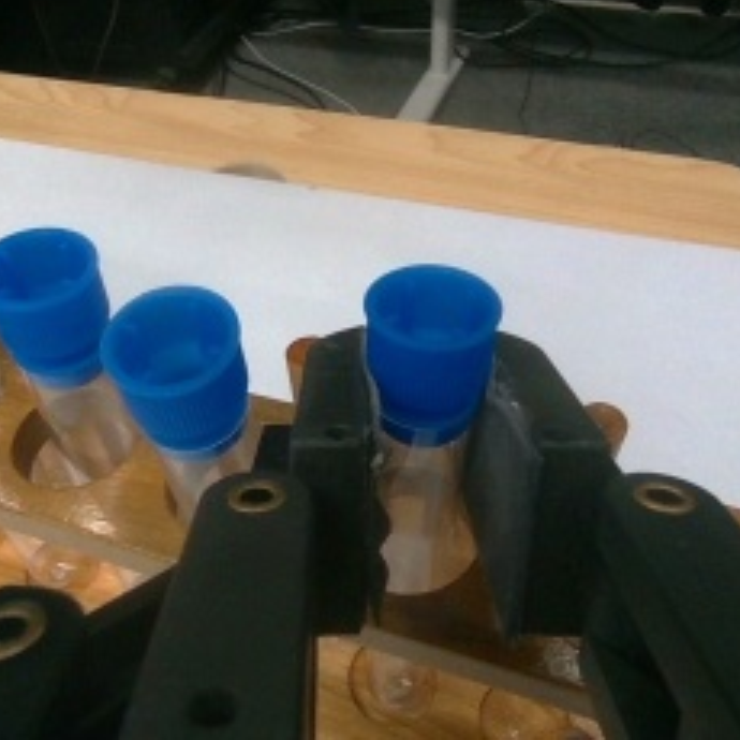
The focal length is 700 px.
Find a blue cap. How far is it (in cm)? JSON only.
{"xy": [432, 307], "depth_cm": 8.3}
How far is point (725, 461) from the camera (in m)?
0.210
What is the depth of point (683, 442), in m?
0.215
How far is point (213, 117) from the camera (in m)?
0.404
